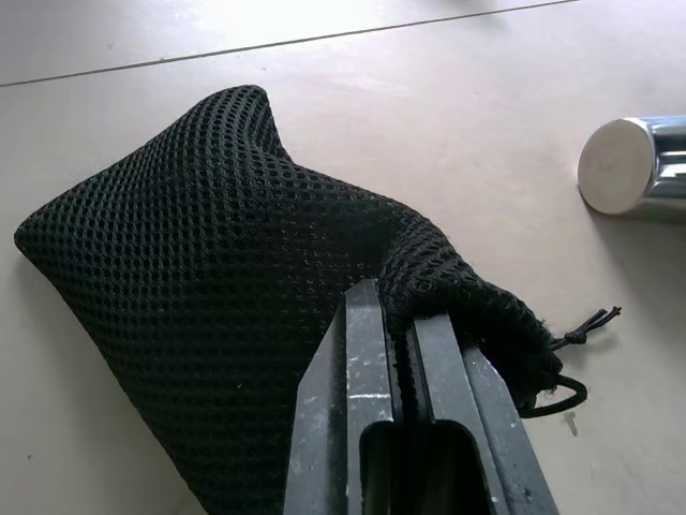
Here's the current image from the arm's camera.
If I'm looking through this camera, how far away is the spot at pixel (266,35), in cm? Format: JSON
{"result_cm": 21.1}
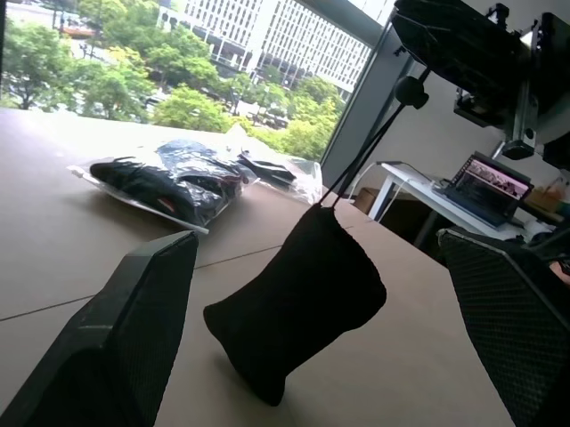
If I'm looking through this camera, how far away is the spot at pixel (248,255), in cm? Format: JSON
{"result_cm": 41.3}
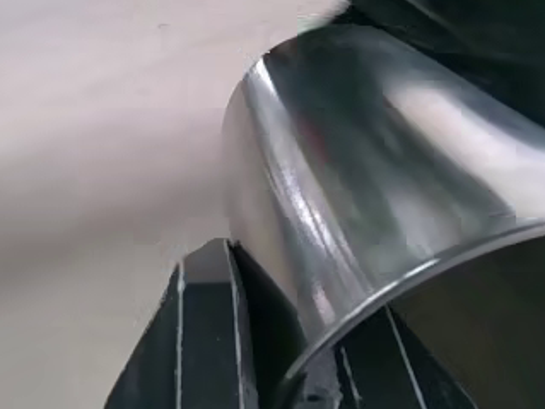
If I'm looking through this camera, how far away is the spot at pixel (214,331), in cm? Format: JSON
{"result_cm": 6.9}
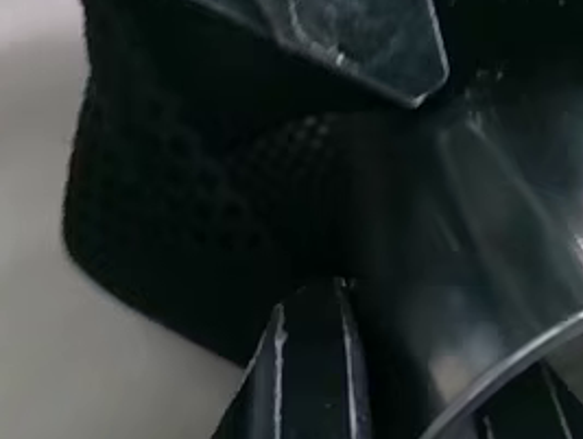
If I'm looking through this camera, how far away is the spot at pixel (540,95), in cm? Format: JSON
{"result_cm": 8.6}
